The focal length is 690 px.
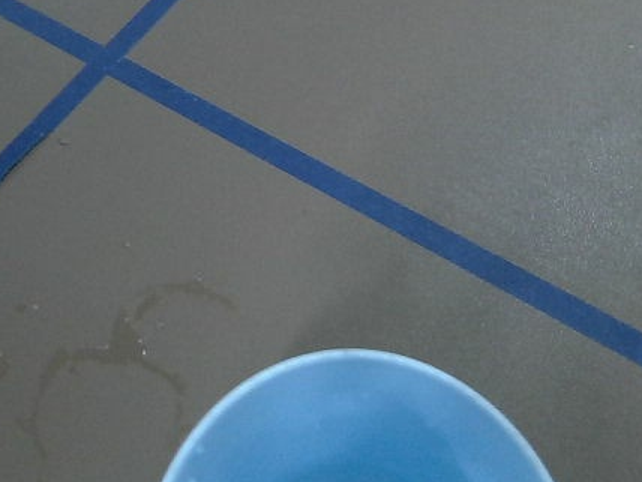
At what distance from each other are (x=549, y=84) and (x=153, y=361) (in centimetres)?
17.1

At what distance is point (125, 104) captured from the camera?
0.255 meters

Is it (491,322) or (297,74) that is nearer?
(491,322)

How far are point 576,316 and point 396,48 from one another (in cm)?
11.8

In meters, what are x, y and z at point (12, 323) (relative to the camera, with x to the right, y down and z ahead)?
(-0.099, 0.027, 0.219)

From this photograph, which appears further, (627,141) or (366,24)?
(366,24)

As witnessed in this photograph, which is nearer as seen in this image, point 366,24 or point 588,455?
point 588,455

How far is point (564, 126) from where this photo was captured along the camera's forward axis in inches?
9.79

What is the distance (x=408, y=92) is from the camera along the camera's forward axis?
25.6 centimetres

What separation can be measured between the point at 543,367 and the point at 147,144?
0.153m

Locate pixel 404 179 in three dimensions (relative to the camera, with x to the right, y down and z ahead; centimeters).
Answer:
(2.9, -2.1, 24.0)

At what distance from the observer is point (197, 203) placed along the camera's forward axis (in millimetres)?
237

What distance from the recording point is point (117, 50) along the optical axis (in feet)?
0.873

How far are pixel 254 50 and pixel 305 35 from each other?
0.069ft

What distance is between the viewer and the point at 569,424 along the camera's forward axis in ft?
0.675

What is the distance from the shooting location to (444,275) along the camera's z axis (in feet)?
0.740

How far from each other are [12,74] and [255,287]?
132 millimetres

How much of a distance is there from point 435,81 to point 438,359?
0.105 m

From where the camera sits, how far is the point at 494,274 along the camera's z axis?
226 mm

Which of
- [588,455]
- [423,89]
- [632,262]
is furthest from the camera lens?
[423,89]

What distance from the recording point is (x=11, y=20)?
27.2 cm

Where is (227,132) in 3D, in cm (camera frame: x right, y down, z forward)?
(-3.4, -3.9, 24.9)

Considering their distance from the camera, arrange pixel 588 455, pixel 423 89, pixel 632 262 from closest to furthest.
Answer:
pixel 588 455, pixel 632 262, pixel 423 89
